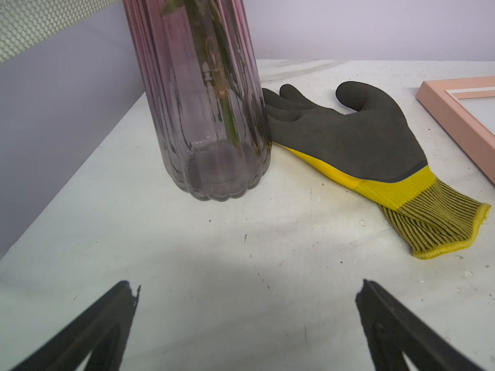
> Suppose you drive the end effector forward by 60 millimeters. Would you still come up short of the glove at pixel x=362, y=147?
Yes.
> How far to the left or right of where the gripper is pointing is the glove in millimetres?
Right: 99 millimeters.
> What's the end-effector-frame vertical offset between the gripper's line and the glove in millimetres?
Up: 9 millimeters.
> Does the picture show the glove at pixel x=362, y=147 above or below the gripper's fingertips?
Above.
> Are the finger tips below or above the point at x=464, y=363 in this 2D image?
Above.
